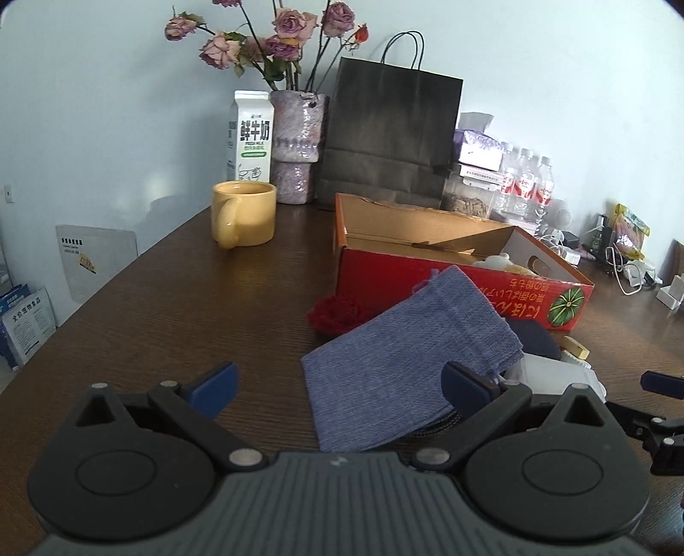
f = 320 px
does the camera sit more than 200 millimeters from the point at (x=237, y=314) Yes
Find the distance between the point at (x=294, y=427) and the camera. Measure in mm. 196 millimeters
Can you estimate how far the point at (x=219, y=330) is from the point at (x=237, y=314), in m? 0.030 meters
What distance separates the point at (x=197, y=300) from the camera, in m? 0.307 meters
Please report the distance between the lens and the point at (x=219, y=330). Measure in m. 0.272 meters
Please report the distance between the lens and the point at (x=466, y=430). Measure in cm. 6.9 centimeters
